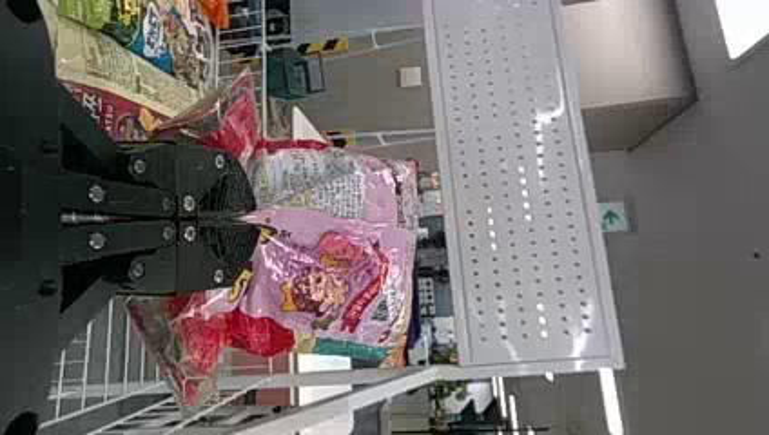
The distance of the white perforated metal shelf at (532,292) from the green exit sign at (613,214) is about 290.1 cm.
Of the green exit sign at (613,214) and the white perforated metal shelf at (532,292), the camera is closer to the white perforated metal shelf.
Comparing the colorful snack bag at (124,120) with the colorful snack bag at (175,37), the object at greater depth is the colorful snack bag at (175,37).
